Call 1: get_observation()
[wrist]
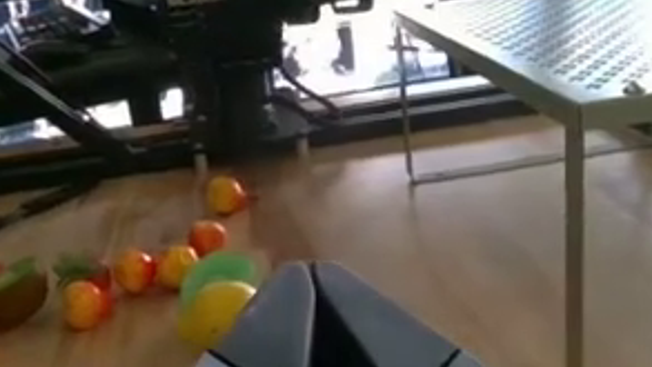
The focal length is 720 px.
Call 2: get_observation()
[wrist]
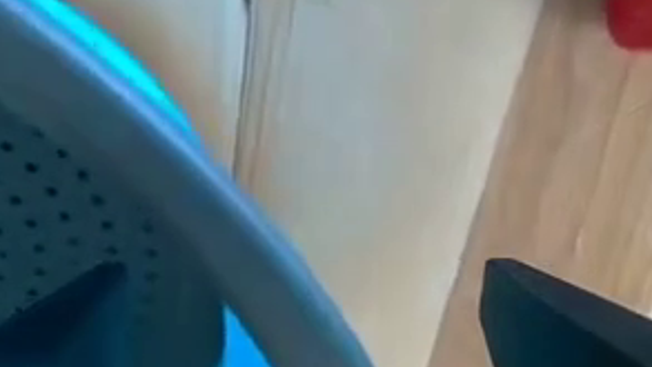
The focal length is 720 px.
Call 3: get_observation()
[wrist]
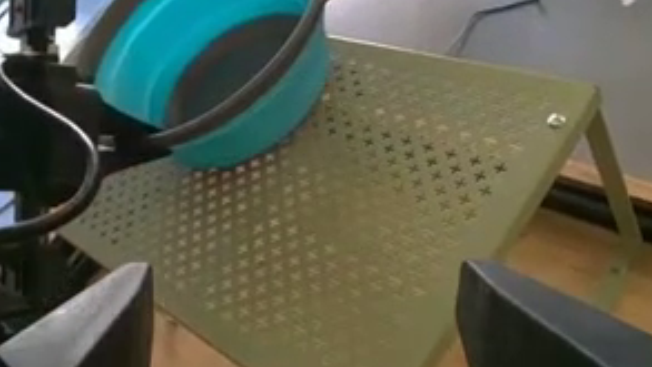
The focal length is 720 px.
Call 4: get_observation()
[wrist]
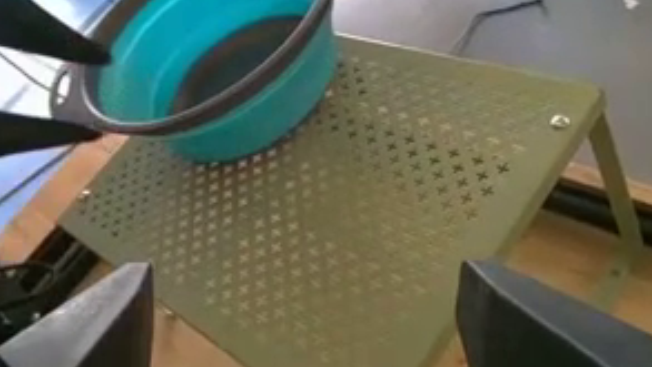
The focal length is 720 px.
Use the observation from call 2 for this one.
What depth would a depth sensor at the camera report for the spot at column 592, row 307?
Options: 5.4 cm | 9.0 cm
9.0 cm

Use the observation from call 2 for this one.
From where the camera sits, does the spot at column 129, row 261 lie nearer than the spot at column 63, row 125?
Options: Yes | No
No

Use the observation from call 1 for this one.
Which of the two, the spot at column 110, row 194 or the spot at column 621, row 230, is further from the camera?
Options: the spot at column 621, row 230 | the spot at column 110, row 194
the spot at column 110, row 194

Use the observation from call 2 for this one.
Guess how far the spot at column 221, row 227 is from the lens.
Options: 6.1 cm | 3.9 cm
6.1 cm

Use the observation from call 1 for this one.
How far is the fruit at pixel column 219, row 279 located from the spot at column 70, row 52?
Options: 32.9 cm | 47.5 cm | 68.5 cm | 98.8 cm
68.5 cm

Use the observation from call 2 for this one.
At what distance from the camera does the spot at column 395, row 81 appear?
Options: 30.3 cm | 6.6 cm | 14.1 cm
14.1 cm

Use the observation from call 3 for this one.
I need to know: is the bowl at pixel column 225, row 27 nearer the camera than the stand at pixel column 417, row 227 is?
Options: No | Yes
No

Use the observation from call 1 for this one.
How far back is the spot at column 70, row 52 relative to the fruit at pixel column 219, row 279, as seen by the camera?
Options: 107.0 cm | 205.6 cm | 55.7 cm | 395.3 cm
55.7 cm

